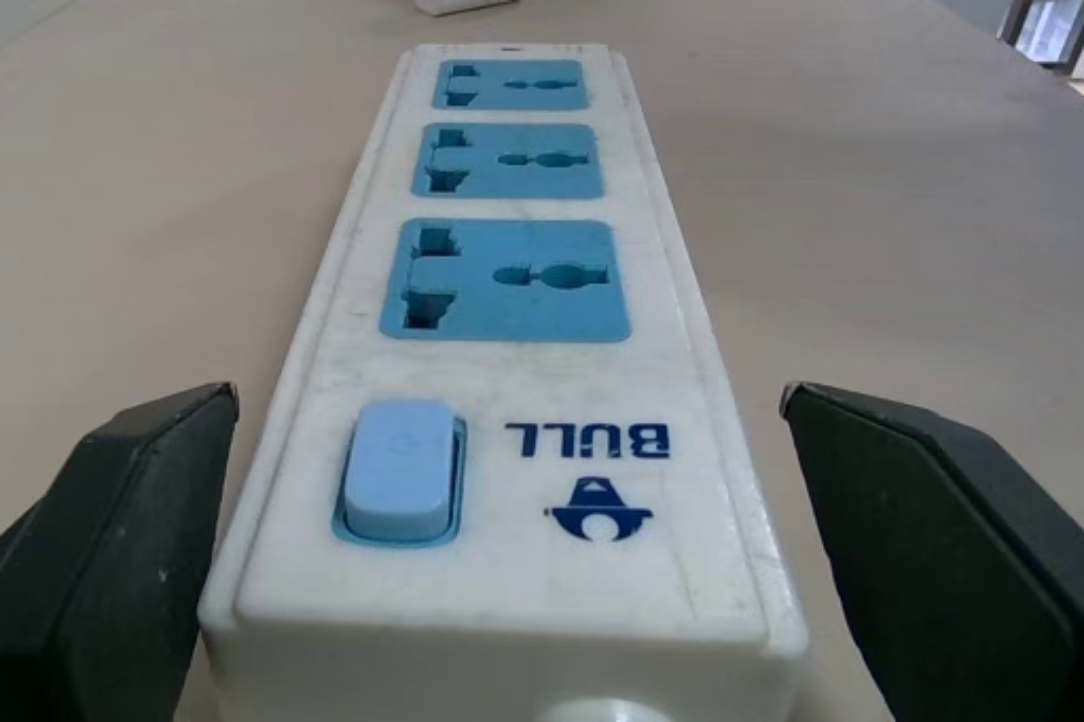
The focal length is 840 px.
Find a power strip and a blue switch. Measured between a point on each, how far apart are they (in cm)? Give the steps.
Power strip: pixel (498, 581), depth ≈ 7.7 cm
Blue switch: pixel (399, 496), depth ≈ 8.2 cm
Offset in the image plane ≈ 1.2 cm
Depth offset = 8.2 - 7.7 = 0.5 cm
Total distance = sqrt(offset in the image plane^2 + depth offset^2) = sqrt(1.2^2 + 0.5^2) = 1.3 cm
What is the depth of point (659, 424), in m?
0.09
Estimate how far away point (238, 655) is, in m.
0.08
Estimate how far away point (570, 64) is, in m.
0.19
